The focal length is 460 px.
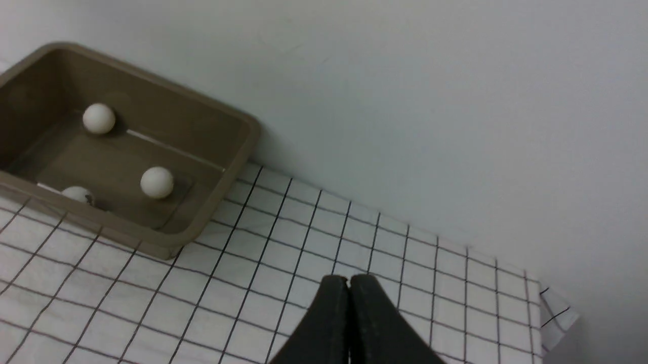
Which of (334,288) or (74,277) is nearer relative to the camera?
(334,288)

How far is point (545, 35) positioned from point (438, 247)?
0.359m

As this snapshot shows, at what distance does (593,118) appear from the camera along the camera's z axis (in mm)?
511

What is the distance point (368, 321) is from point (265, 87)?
0.538 m

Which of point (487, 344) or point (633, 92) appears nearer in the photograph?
point (633, 92)

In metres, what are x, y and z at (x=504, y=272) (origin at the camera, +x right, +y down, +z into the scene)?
(0.269, 0.129, 0.724)

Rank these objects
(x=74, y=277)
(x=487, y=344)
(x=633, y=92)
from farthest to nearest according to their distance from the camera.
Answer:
1. (x=487, y=344)
2. (x=74, y=277)
3. (x=633, y=92)

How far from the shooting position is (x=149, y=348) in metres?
0.495

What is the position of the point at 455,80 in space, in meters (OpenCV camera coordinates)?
(0.139, -0.125, 0.522)

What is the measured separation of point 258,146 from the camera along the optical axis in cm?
66.6

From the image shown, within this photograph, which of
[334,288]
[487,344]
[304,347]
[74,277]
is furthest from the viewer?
[487,344]

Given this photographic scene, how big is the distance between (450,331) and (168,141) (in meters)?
0.478

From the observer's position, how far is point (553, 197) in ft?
1.958

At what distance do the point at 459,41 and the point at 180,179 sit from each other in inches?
16.59

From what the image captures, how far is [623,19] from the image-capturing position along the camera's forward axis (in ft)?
1.425

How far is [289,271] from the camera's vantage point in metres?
0.614

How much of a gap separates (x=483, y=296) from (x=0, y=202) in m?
0.653

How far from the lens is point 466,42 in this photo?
0.490 metres

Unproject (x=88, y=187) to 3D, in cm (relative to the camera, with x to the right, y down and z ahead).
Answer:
(-32.6, -0.3, 61.3)

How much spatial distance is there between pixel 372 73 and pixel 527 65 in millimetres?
168

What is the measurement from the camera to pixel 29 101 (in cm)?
59.5

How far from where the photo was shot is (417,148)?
1.967ft

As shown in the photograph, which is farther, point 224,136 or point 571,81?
point 224,136
